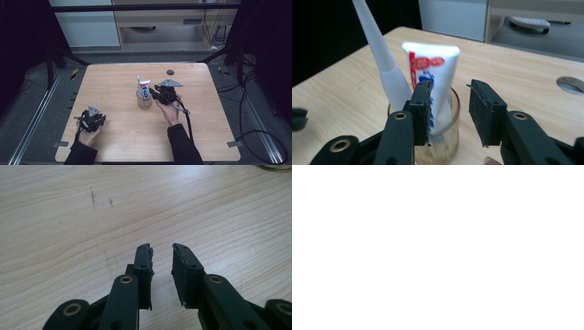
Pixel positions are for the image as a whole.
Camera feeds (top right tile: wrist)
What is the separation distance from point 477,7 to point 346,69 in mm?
1159

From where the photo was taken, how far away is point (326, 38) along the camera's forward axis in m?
1.020

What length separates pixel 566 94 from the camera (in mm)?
267

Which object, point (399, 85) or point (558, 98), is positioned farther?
point (558, 98)

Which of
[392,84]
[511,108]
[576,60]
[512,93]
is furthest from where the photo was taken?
[576,60]

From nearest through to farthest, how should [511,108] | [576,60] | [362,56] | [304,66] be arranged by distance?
[511,108], [362,56], [304,66], [576,60]

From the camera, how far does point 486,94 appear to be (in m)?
0.081

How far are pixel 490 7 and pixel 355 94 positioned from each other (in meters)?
1.245

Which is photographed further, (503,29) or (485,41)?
(503,29)

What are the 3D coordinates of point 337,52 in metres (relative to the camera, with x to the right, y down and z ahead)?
(-0.743, -0.222, 1.106)

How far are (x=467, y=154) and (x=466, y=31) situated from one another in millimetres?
1365

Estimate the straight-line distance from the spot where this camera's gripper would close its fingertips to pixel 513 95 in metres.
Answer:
0.214

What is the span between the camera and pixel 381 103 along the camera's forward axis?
302 mm

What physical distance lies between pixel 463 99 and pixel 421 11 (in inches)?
58.57

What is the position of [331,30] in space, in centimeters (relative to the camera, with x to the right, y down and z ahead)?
(-74.1, -36.0, 103.0)

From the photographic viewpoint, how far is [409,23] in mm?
1469

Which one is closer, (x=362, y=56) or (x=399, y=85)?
(x=399, y=85)

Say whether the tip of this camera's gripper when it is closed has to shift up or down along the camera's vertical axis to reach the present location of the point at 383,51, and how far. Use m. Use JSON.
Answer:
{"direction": "up", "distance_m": 0.028}

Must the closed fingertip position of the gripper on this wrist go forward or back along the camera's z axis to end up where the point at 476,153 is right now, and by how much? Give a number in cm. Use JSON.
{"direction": "forward", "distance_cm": 9.9}

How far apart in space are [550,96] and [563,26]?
5.837 ft

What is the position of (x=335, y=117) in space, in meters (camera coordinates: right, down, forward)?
(-0.198, 0.069, 0.288)

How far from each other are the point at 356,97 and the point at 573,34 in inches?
73.08

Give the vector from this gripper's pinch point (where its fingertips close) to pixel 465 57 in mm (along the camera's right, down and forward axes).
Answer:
(61, -71, 271)

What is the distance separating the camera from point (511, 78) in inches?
12.23

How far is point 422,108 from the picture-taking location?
7.4 cm

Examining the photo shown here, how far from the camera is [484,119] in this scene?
0.257 ft

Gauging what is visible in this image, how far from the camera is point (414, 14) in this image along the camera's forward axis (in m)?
1.423
